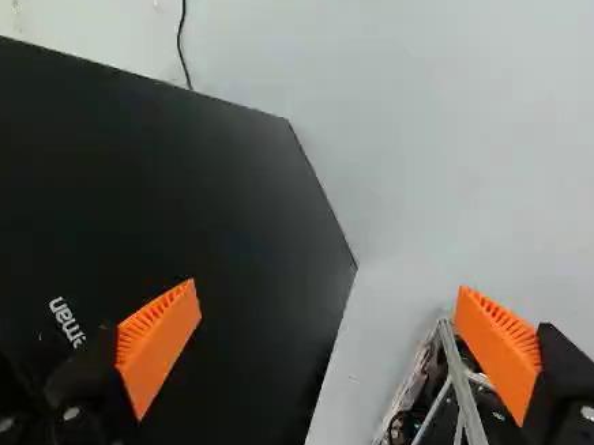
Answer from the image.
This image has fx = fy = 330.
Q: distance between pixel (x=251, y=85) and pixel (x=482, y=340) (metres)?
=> About 0.923 metres
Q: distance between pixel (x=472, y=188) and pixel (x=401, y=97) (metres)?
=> About 0.296 metres
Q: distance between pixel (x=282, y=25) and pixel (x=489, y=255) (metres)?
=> About 0.818 metres
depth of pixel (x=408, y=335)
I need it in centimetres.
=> About 92.3 centimetres
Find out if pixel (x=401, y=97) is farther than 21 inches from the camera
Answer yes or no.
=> Yes
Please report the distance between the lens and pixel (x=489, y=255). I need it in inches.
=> About 31.9 inches
